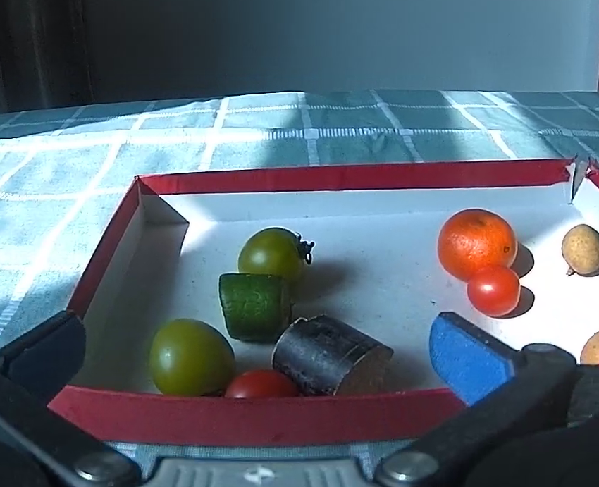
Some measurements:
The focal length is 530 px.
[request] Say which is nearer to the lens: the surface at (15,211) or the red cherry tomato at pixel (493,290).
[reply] red cherry tomato at pixel (493,290)
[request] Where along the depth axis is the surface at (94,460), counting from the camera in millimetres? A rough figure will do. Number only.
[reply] 63
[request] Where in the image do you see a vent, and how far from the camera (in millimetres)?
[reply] can't see any vent
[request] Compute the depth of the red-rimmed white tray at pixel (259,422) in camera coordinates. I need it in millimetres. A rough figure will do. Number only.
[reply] 179
